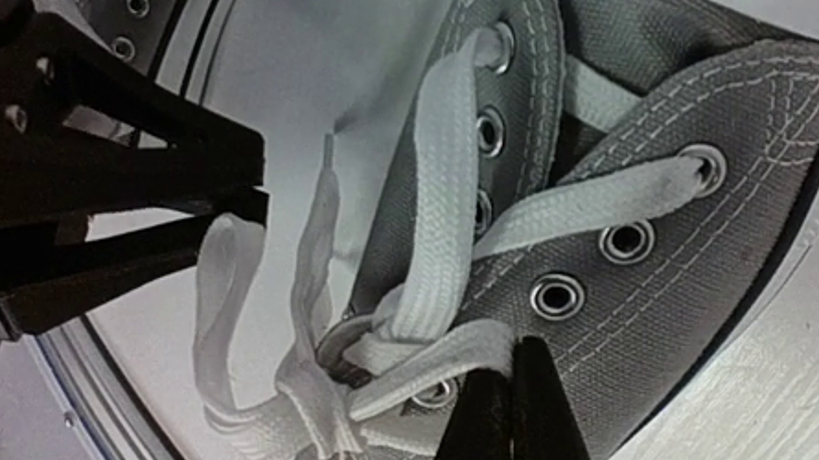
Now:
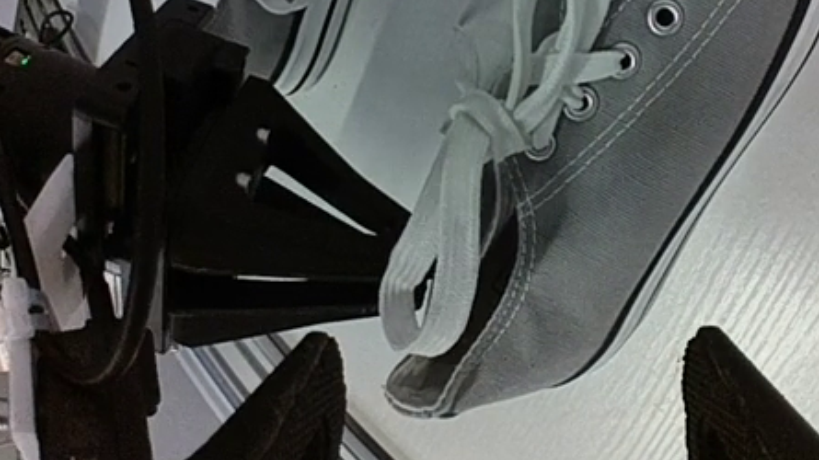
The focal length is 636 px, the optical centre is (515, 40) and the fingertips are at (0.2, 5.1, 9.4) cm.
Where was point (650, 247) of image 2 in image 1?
out of view
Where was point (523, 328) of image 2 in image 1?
out of view
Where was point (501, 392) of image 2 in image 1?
out of view
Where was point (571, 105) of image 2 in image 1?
[421, 393]
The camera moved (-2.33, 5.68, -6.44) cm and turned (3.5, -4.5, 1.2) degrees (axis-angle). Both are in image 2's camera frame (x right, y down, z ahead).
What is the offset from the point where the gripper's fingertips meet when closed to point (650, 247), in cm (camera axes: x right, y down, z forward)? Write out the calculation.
In image 1: out of view, so can't triangulate
Depth ≈ 17.6 cm
Right of the camera ≈ 3.9 cm
Down from the camera ≈ 6.0 cm
From the fingertips = (right, down, depth) − fingertips = (3.9, 6.0, 17.6) − (0.2, 5.1, 9.4) = (3.7, 0.9, 8.2) cm
Between the fingers? no
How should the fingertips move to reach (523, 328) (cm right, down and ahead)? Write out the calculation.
In image 1: out of view, so can't triangulate
Depth ≈ 17.2 cm
Right of the camera ≈ 0.2 cm
Down from the camera ≈ 8.4 cm
From the fingertips = (right, down, depth) − fingertips = (0.2, 8.4, 17.2) − (0.2, 5.1, 9.4) = (0.0, 3.3, 7.8) cm
Between the fingers? no
